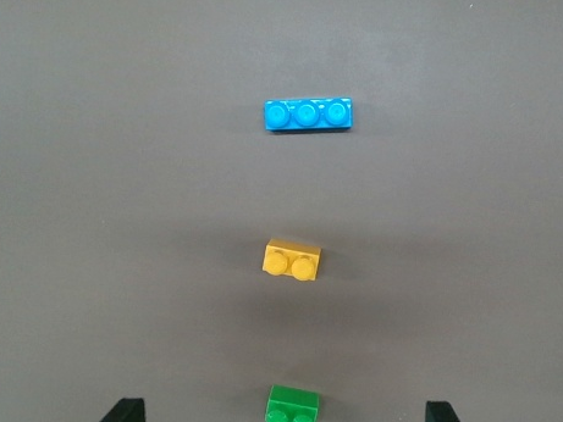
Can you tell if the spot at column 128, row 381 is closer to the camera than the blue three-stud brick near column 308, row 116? Nope
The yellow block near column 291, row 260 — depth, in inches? 21.4 in
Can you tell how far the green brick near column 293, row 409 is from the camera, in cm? 57.0 cm
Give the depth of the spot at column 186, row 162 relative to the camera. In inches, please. 22.7 in
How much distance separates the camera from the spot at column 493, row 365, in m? 0.577 m
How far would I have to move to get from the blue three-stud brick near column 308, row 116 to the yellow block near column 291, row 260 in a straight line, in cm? 16.3 cm
